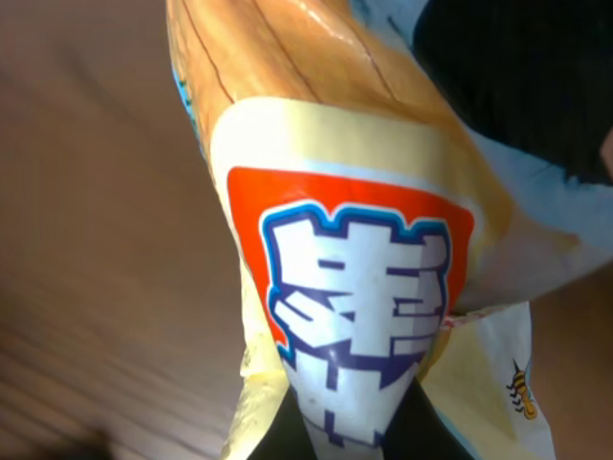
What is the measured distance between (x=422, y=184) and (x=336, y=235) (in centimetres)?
1.5

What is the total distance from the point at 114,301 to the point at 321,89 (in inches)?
8.49

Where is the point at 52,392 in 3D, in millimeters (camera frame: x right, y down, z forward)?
(-135, 86, 233)

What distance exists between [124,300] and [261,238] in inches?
7.74

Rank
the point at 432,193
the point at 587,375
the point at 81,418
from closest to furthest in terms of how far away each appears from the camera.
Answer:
the point at 432,193, the point at 587,375, the point at 81,418

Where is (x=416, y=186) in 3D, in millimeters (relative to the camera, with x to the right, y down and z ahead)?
(16, -6, 60)

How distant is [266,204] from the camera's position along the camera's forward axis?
0.064m

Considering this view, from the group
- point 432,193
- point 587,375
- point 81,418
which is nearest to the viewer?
point 432,193

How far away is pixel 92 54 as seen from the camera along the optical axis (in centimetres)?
26.6

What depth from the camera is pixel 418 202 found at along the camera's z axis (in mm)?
60

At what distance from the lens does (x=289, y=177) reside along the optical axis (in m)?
0.061

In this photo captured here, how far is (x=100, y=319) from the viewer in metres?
0.236

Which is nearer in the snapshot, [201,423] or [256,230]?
[256,230]

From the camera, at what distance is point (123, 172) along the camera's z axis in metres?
0.249

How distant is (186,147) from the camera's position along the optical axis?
246 millimetres

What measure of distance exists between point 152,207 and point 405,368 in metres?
0.208

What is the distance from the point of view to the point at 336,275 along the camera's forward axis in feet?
0.203

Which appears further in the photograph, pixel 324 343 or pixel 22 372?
pixel 22 372

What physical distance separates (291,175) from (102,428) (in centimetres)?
22.4

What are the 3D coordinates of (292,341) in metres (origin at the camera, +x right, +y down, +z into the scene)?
(-0.002, 0.018, 0.067)

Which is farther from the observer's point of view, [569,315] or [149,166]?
[149,166]

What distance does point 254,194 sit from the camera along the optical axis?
0.064 m

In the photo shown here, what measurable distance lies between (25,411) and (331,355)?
0.789 feet
